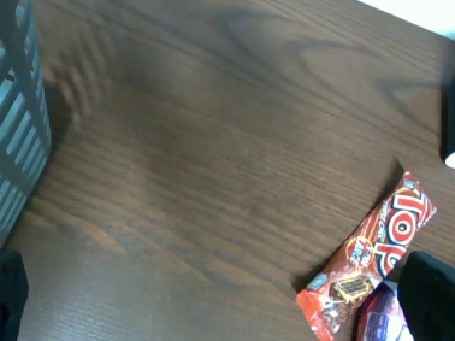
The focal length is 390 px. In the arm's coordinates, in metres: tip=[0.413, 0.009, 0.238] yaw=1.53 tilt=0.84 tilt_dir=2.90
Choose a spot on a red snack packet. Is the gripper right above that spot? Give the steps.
Red snack packet: at (371, 252)
Going straight down, the gripper lands at: (143, 278)
Offset right in the picture ~ 0.201 m
Offset up in the picture ~ 0.024 m
Picture right, in the arm's axes = (cos(yaw), sin(yaw)) = (cos(1.53), sin(1.53)) = (0.041, 0.999)
Picture up, in the arm's axes = (-sin(yaw), cos(yaw)) = (-0.999, 0.041)
Move = offset right * picture right + offset up * picture up = 0.201 * (0.041, 0.999) + 0.024 * (-0.999, 0.041) = (-0.016, 0.202) m
Target = tip + move = (0.413, 0.009) + (-0.016, 0.202) = (0.397, 0.211) m
Distance to move = sqrt((-0.016)**2 + 0.202**2) = 0.203 m
Lined up (within 0.02 m)? 0.203 >= 0.02, so no
